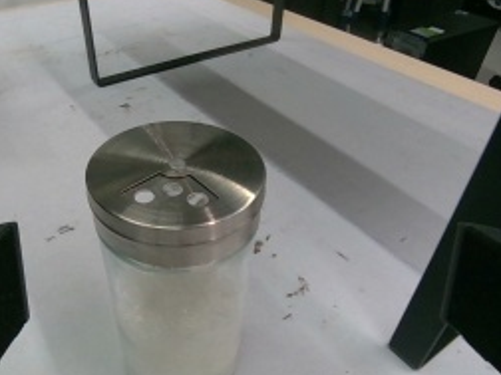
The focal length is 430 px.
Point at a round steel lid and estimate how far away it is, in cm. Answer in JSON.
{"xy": [175, 171], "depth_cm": 11.7}
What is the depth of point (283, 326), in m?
0.197
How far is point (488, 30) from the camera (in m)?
1.514
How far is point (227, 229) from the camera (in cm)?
10.6
